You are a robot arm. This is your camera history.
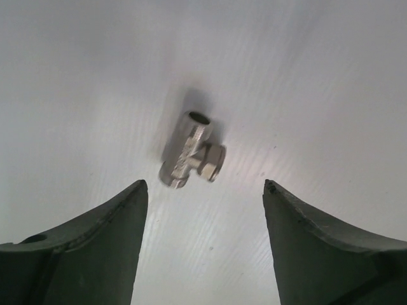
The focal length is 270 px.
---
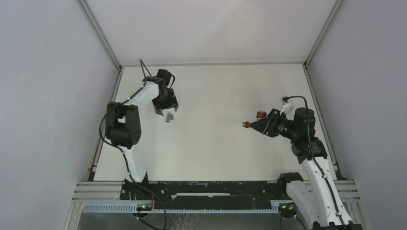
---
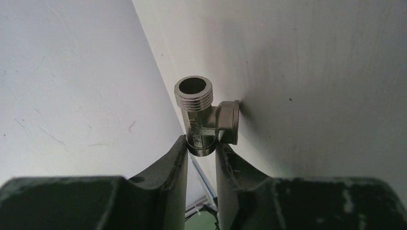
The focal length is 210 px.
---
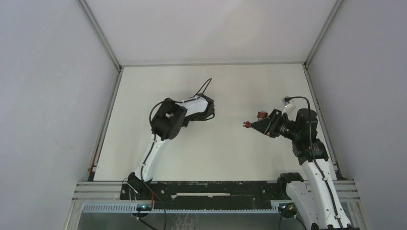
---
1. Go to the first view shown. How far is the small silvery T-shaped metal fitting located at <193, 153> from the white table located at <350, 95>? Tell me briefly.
Around 10.6 cm, point to point.
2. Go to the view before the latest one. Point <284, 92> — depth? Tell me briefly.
Approximately 8.3 cm.
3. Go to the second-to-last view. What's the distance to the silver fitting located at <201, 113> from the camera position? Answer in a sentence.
It's roughly 10.9 cm from the lens.
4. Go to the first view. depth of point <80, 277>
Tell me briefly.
Around 7.1 cm.
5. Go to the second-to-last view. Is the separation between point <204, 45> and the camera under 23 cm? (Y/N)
Y.
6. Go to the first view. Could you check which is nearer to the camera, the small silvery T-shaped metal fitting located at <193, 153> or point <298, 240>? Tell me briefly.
Closer: point <298, 240>
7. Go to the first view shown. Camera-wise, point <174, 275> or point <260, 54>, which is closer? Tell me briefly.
Closer: point <260, 54>
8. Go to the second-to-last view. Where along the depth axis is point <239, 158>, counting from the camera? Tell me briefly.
Around 10.0 cm.
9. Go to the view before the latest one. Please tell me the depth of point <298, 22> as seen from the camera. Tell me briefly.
Approximately 6.2 cm.
